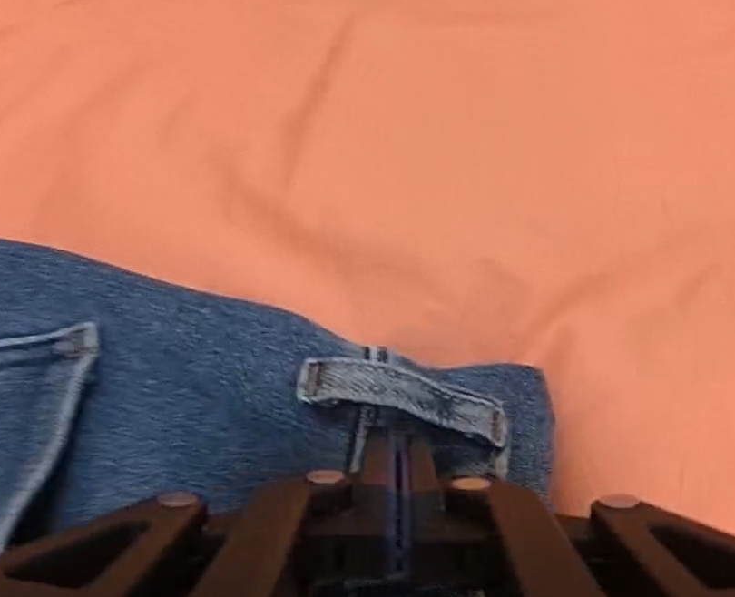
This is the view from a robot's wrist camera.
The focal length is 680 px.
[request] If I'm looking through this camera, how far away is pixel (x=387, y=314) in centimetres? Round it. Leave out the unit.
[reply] 26
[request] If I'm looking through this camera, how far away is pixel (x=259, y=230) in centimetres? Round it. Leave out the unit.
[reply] 28
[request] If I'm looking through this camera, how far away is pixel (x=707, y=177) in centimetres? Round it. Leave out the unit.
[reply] 27
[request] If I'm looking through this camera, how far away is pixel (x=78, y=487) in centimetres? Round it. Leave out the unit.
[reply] 16
